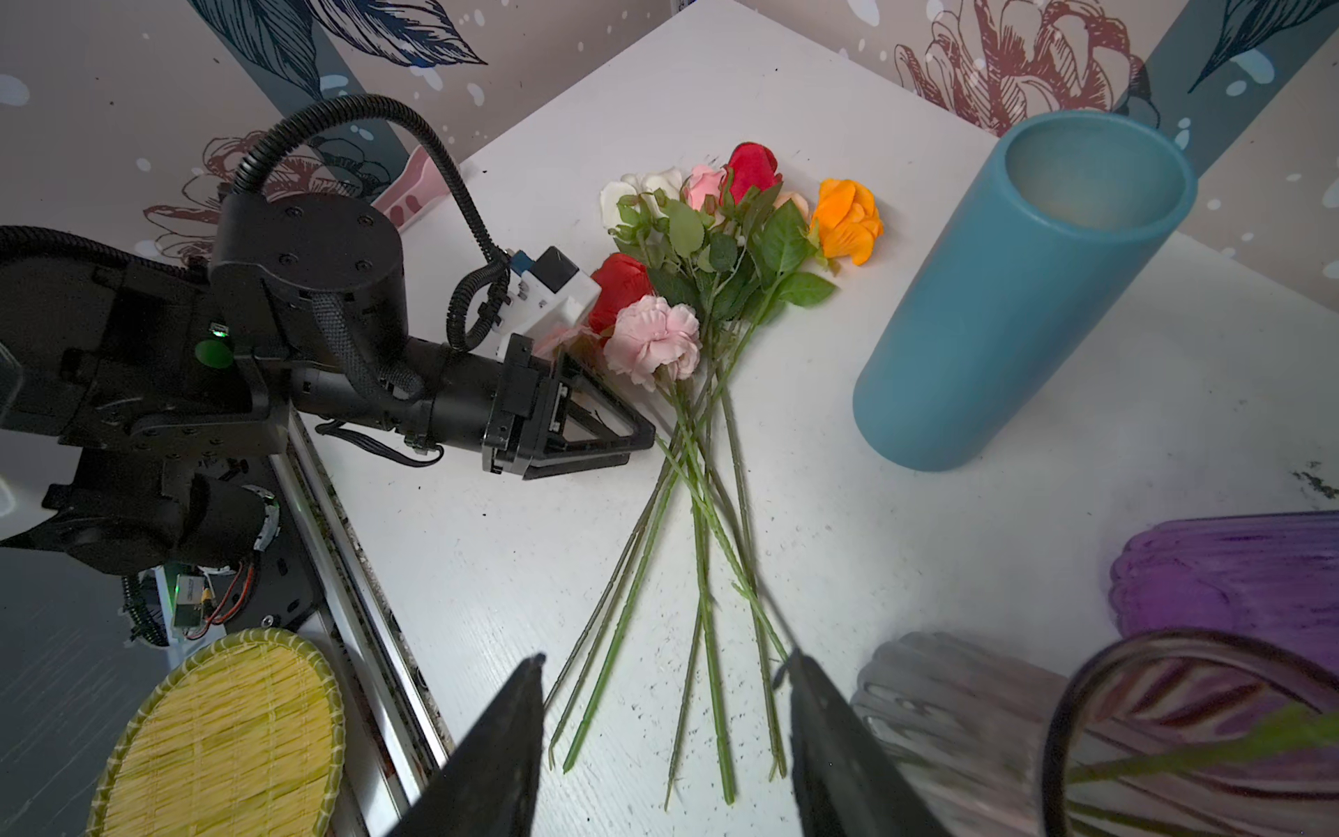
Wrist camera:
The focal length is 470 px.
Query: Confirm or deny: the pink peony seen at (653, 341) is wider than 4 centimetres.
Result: Yep.
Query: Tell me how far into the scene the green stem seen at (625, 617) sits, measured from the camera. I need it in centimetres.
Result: About 34.5 centimetres.
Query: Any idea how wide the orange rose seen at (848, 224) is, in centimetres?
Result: About 6.4 centimetres.
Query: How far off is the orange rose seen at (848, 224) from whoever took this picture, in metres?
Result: About 0.409 metres.
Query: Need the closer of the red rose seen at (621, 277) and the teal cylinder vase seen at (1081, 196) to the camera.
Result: The teal cylinder vase.
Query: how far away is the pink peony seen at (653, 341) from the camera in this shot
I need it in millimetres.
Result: About 376 millimetres.
